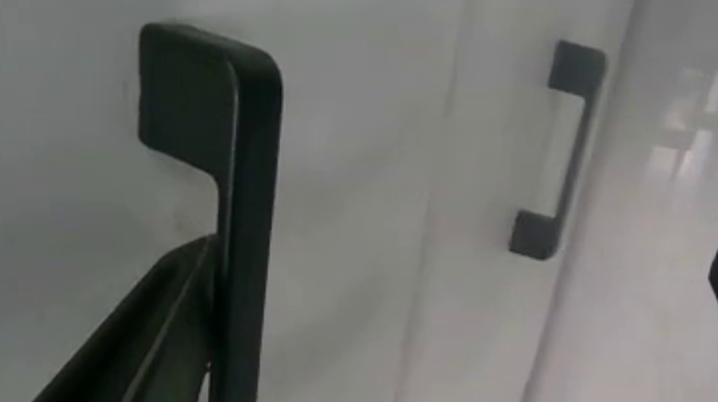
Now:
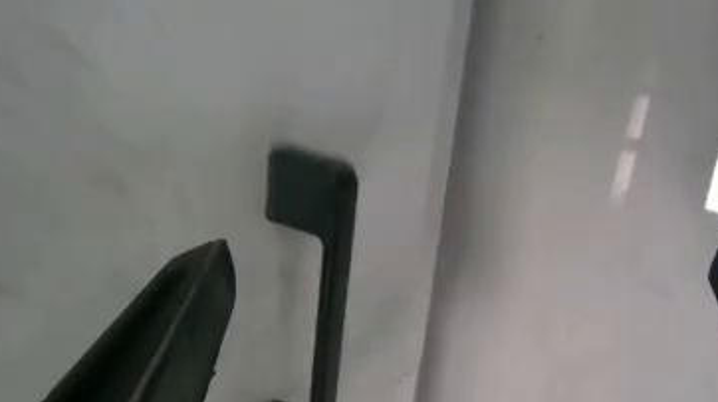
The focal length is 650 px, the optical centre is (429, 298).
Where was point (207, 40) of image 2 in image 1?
out of view
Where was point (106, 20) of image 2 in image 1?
out of view
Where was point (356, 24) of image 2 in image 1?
out of view
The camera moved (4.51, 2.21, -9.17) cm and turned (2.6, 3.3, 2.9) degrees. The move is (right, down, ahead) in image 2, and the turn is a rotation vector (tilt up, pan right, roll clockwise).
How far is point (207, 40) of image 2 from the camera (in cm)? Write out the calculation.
Match in image 1: out of view, so can't triangulate
Depth by eye ≈ 19.3 cm
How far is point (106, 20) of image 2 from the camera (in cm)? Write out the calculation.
Match in image 1: out of view, so can't triangulate
Depth by eye ≈ 15.8 cm
